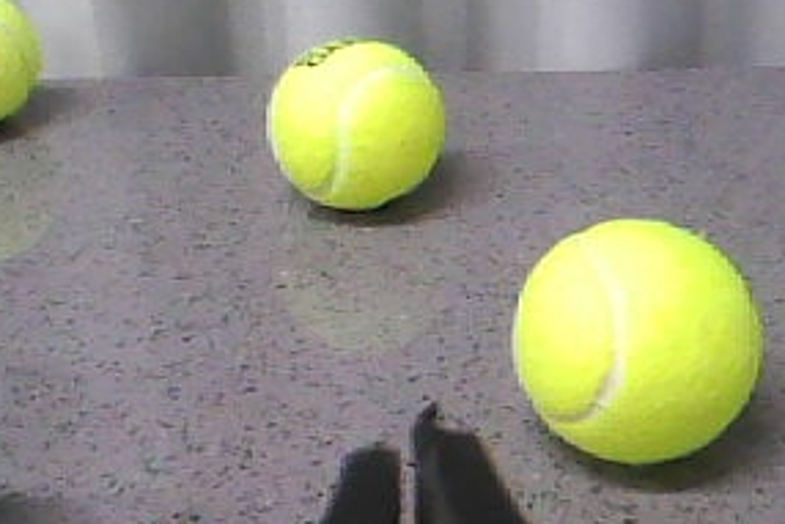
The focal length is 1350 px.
In image pixel coordinates, with x growing rightward, does the yellow ball located at (x=355, y=108) have a smaller x value than the tennis ball located at (x=635, y=338)? -> Yes
Listing them left to right as the camera sees them, which should I name first, the yellow ball located at (x=355, y=108) or the tennis ball located at (x=635, y=338)? -> The yellow ball
